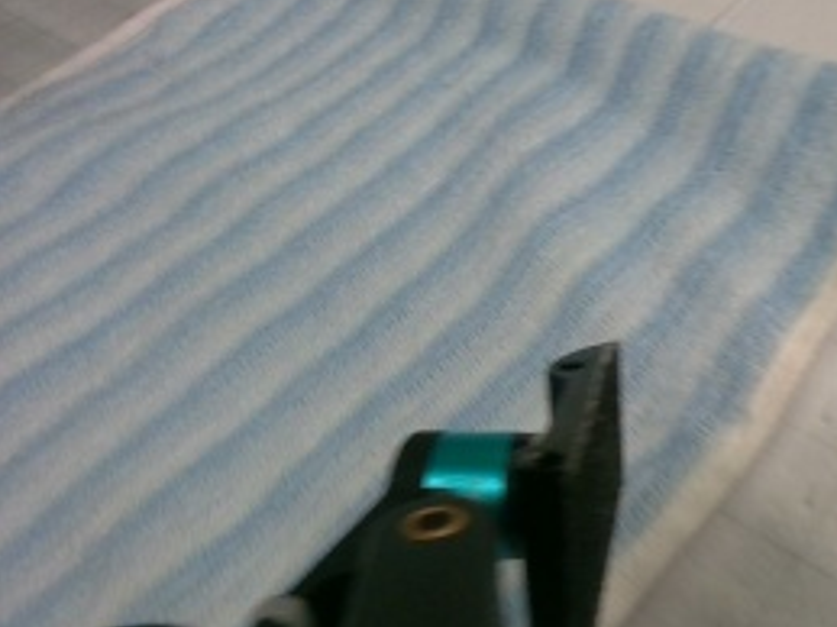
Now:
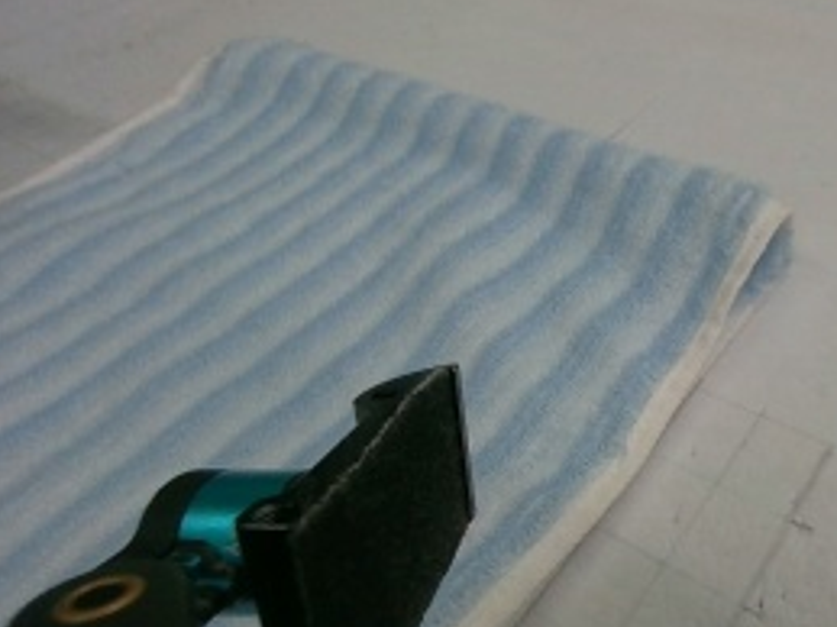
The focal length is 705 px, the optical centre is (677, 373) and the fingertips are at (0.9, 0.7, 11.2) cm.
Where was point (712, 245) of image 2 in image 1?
out of view
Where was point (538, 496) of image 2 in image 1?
[646, 470]
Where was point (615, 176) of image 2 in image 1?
[724, 72]
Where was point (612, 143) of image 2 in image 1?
[718, 31]
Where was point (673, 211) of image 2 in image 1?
[798, 117]
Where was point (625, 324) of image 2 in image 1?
[741, 257]
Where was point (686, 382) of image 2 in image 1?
[819, 333]
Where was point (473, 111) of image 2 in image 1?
out of view
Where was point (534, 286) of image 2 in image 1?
[629, 206]
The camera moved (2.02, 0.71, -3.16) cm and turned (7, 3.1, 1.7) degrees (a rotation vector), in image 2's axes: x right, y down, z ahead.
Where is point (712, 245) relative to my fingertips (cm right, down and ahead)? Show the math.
Match in image 1: out of view, so can't triangulate
Estimated depth ≈ 22.4 cm
Right of the camera = (x - centre x) * depth / focal length = (712 - 677) * 22.4 / 705 = 1.1 cm
Down from the camera = (y - centre y) * depth / focal length = (245 - 373) * 22.4 / 705 = -4.1 cm
Offset = (right, down, depth) - fingertips = (1.1, -4.1, 22.4) - (0.9, 0.7, 11.2) = (0.2, -4.8, 11.2) cm
Is that point where the fingertips would close? no
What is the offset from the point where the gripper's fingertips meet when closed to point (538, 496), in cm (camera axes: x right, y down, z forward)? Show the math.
Match in image 1: (646, 470)
Lens distortion: small
Without the rotation = (646, 470) rotated by (-7, -3.1, -1.7) degrees = (611, 562)
Parallax in x = 611 - 538 = 73 px
Pixels from centre = 611 - 677 = -66 px
Depth = (focal length * move right - pixels from centre * move ahead) / parallax = (705 * 2.02 - (-66) * (-3.16)) / 73 = (1424.1 - 208.56) / 73 = 1215.54 / 73 = 16.7 cm
Right of the camera = (x - centre x) * depth / focal length = (538 - 677) * 16.7 / 705 = -3.3 cm
Down from the camera = (y - centre y) * depth / focal length = (496 - 373) * 16.7 / 705 = 2.9 cm
Offset = (right, down, depth) - fingertips = (-3.3, 2.9, 16.7) - (0.9, 0.7, 11.2) = (-4.2, 2.2, 5.5) cm
Is that point where the fingertips would close? no
